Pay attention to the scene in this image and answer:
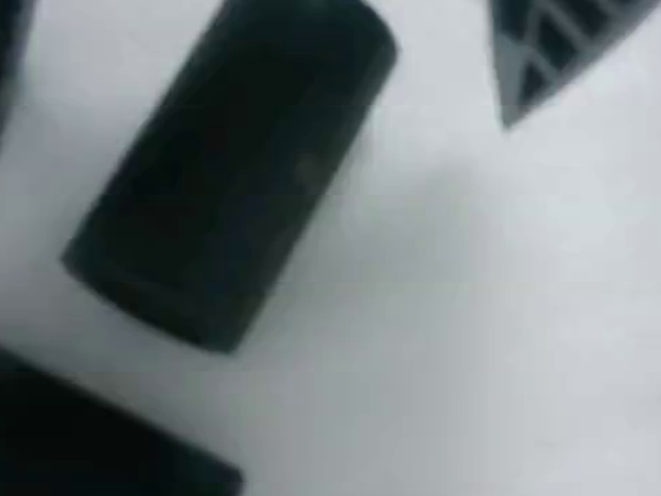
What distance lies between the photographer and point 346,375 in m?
0.168

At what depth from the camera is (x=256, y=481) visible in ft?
0.622

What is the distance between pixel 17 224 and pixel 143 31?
0.077 m

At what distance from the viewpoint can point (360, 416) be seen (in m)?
0.169

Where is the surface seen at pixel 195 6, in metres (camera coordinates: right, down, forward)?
(-0.034, -0.061, 0.159)

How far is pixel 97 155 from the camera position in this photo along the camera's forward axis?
0.182 m

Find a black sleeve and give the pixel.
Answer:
[228,172]

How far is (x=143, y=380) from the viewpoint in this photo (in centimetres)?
19.8

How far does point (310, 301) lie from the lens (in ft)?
0.554

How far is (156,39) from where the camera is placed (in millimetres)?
165

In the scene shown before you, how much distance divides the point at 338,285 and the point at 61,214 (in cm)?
9.1

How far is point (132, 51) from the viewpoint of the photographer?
0.552 ft

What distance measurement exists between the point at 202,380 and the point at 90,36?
0.102 meters

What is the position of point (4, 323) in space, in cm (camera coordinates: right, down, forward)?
(-10.8, 2.5, 21.4)

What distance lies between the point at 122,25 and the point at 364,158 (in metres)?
0.074
